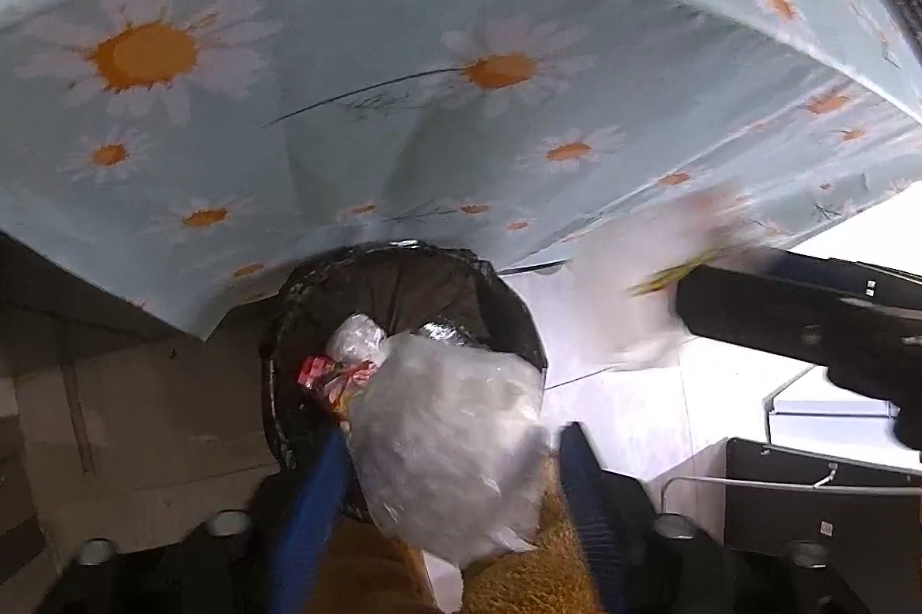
Quick check: width of the white plastic bag @ [446, 434]?
I'd say 4 centimetres.
Work out how far the white plastic bag @ [446, 434] is from the trash bin @ [412, 284].
Around 38 centimetres, point to point.
How far is the white plastic bag @ [446, 434] from where the picture was taken?
That's 9 centimetres.
